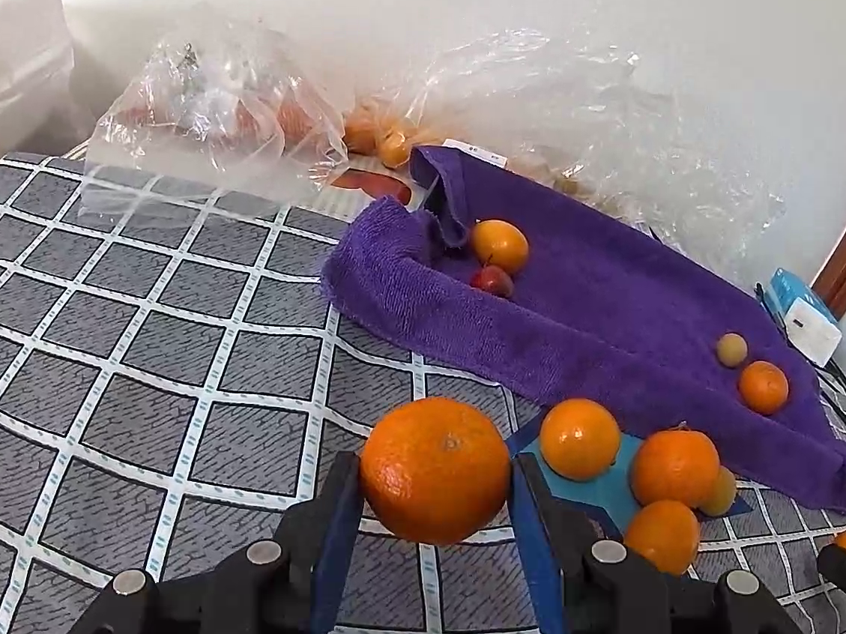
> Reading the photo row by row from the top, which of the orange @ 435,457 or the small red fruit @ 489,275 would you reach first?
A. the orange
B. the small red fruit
B.
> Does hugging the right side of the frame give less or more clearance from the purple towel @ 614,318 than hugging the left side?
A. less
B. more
A.
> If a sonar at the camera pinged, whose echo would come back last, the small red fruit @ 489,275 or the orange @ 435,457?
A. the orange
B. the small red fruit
B.
